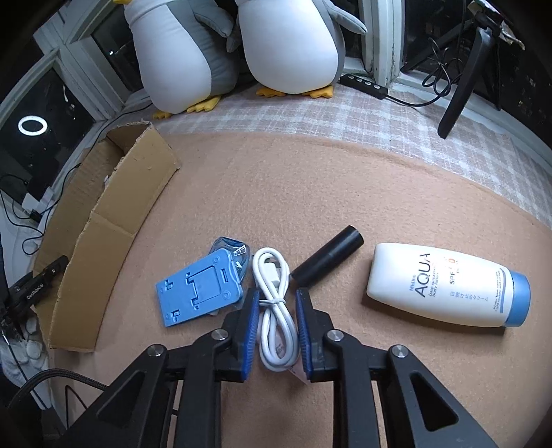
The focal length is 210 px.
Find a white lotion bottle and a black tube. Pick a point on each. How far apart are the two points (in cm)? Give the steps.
White lotion bottle: pixel (435, 283), depth ≈ 9.7 cm
Black tube: pixel (336, 251), depth ≈ 13.0 cm
Gap in the image plane ≈ 5.9 cm
Depth gap = 13.0 - 9.7 = 3.3 cm
Total distance = sqrt(gap in the image plane^2 + depth gap^2) = sqrt(5.9^2 + 3.3^2) = 6.8 cm
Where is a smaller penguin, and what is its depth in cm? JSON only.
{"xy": [194, 72], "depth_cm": 20.8}
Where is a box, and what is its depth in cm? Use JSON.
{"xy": [98, 216], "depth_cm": 13.7}
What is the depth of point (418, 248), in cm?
11.2
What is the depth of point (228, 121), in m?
0.238
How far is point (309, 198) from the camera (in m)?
0.165
